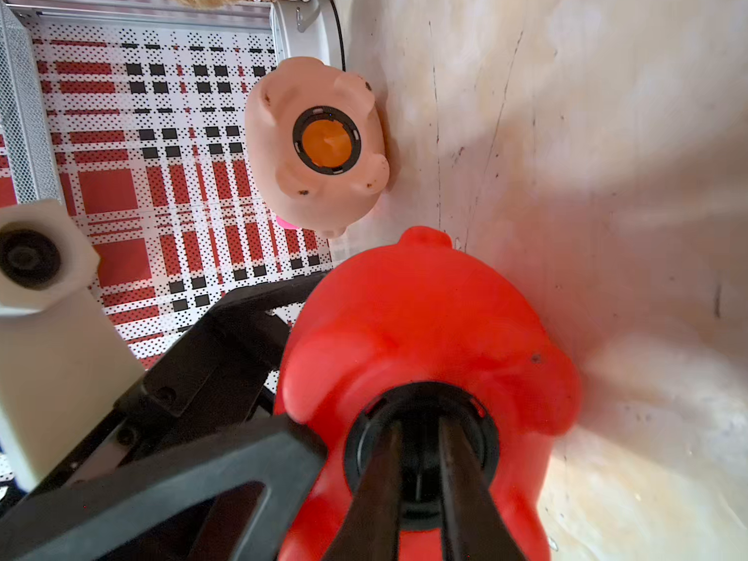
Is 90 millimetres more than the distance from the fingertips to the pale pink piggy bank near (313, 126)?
No.
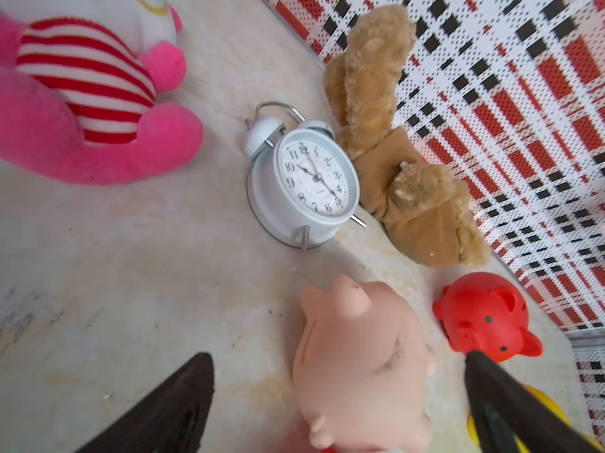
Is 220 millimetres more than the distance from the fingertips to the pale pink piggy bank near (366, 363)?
Yes.
